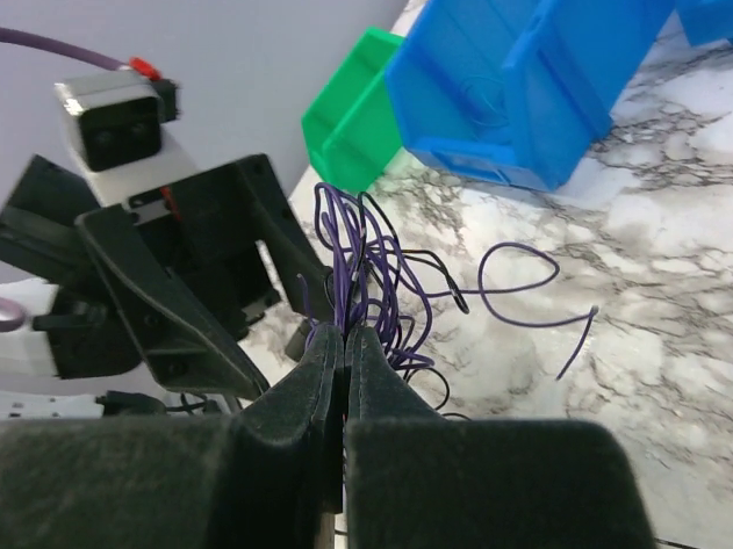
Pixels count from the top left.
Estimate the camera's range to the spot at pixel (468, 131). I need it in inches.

17.2

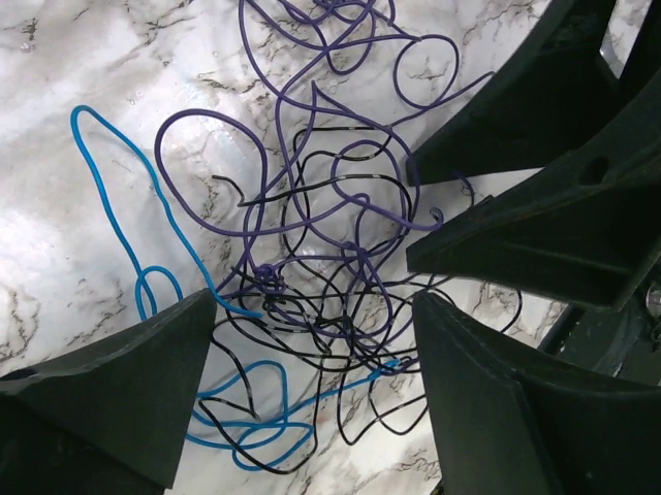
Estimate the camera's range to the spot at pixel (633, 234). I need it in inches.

5.1

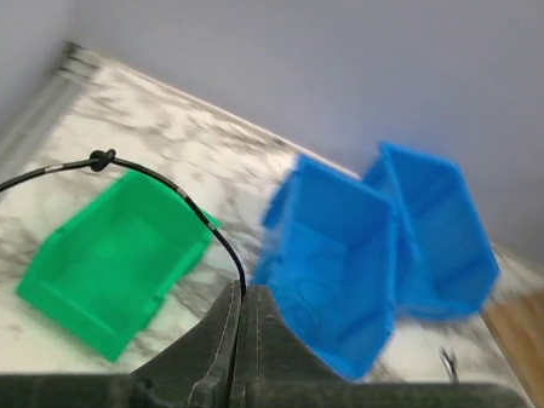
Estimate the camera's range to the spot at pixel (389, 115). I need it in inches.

29.0

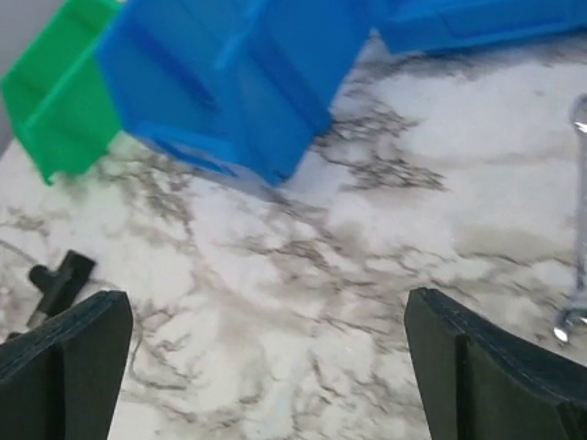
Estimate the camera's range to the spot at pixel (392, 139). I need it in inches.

14.6

